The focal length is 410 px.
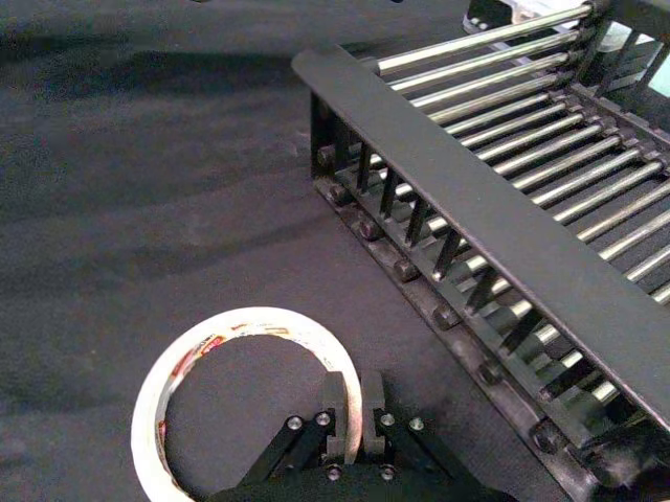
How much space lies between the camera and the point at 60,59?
35.8 centimetres

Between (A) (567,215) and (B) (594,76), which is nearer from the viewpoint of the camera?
(A) (567,215)

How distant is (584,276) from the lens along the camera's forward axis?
116mm

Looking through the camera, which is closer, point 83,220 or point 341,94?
point 341,94

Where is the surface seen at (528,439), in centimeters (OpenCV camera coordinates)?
(7.8, 7.5, 16.8)

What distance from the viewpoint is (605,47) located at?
1.001 ft

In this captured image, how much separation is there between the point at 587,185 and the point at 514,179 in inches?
1.81

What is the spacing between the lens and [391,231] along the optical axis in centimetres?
21.3

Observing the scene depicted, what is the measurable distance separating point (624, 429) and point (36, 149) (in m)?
0.357

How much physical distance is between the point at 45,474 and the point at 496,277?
191 mm

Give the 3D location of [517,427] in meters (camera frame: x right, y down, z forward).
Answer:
(0.076, 0.072, 0.172)

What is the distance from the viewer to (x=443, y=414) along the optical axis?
178 mm

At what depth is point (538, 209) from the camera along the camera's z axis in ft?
0.433

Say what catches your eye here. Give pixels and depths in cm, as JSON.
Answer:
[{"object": "white tape", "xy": [255, 319], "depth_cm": 19.3}]

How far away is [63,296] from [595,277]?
23.1cm

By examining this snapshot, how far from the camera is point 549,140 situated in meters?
0.297

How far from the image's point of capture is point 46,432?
0.166m
